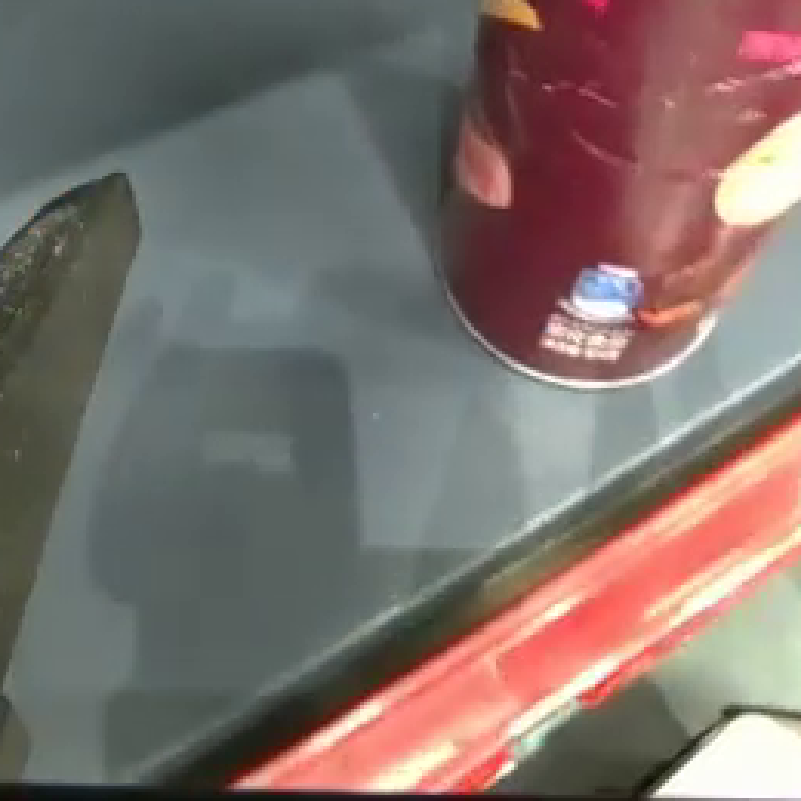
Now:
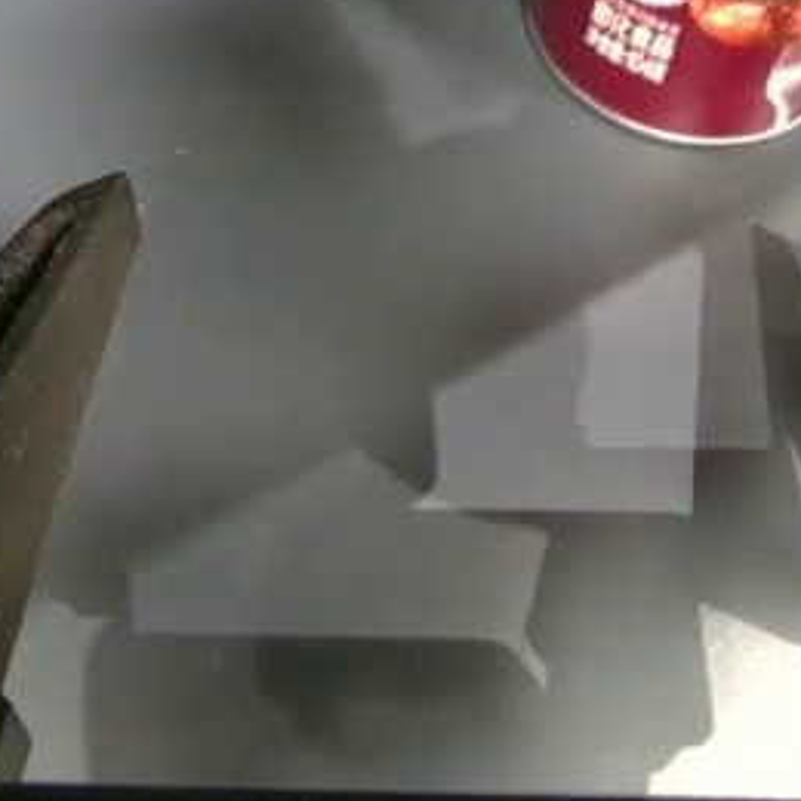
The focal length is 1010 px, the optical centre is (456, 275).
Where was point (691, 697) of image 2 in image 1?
hidden
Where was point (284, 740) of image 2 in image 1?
[215, 251]
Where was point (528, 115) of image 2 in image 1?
out of view
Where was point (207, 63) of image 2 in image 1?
out of view
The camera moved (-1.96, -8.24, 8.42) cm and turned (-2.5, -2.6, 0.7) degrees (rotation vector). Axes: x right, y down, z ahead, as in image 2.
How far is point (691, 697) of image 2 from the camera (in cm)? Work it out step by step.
Same point in image 1: hidden, so can't triangulate
Depth ≈ 15.2 cm
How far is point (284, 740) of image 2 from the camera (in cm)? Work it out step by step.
Same point in image 1: (215, 251)
Lens distortion: small
With the camera's turn undone = (215, 251) rotated by (2.5, 2.6, -0.7) degrees = (262, 210)
Shift in y = 210 - 740 = -530 px
Pixels from centre = 210 - 275 = -65 px
Depth = (focal length · move down - pixels from centre · move ahead) / shift = (1010 · (-8.24) - (-65) · 8.42) / (-530) = (-8322.4 - (-547.3)) / (-530) = -7775.1 / (-530) = 14.7 cm
